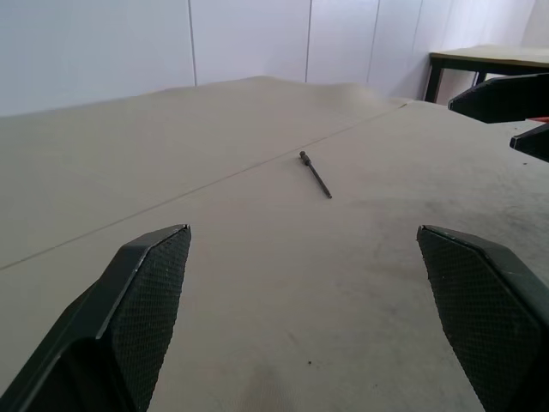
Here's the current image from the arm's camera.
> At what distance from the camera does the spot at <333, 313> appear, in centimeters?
About 16.9cm from the camera.
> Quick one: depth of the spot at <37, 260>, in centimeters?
About 20.1cm from the camera.
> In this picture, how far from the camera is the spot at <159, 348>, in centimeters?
The camera is 7.6cm from the spot at <159, 348>.
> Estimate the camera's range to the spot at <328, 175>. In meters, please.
About 0.317m from the camera.
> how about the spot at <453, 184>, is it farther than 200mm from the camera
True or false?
true
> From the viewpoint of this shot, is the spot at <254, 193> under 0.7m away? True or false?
true
